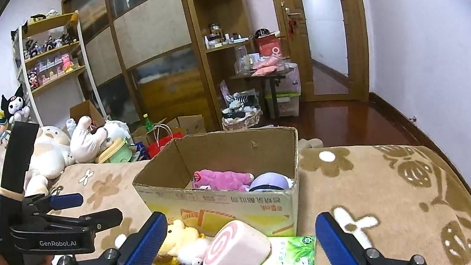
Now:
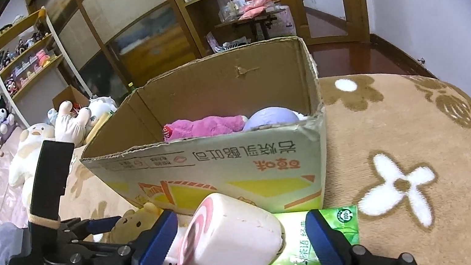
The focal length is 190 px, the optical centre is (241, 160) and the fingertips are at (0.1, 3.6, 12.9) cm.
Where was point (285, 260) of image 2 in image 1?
[270, 263]
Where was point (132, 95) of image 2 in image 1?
[169, 141]
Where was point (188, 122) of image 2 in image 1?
[212, 172]
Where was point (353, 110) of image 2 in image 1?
[327, 176]
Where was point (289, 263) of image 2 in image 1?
[273, 264]
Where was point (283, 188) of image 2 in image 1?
[272, 221]
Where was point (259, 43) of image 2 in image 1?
[269, 129]
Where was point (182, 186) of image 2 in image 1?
[214, 214]
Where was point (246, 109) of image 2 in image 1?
[252, 169]
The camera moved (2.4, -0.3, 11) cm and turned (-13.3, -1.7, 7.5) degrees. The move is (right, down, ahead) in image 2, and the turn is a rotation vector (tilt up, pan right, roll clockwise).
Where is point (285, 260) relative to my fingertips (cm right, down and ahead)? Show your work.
In image 1: (270, 263)
Lens distortion: large, but it has little effect on this depth
Without the rotation = (270, 263) rotated by (13.3, 1.7, -7.5) degrees = (282, 208)
Parallax in y = 208 − 260 = -52 px
Pixels from centre = 208 − 160 = 48 px
Depth = (focal length × move down − pixels from centre × move ahead) / parallax = (190 × (-0.3) − 48 × 11) / (-52) = (-57 − 528) / (-52) = -585 / (-52) = 11.2 cm
Right of the camera ≈ 3.0 cm
Down from the camera ≈ 6.7 cm
From the fingertips = (right, down, depth) − fingertips = (3.0, 6.7, 11.2) − (0.1, 3.6, 12.9) = (2.9, 3.1, -1.7) cm
If I closed now, would that point be between the fingertips? no
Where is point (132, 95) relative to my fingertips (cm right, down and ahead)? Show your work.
In image 1: (169, 141)
Lens distortion: too large to triangulate
Depth ≈ 23.5 cm
Right of the camera ≈ -16.3 cm
Down from the camera ≈ -9.8 cm
From the fingertips = (right, down, depth) − fingertips = (-16.3, -9.8, 23.5) − (0.1, 3.6, 12.9) = (-16.4, -13.4, 10.6) cm
If I closed now, would that point be between the fingertips? no
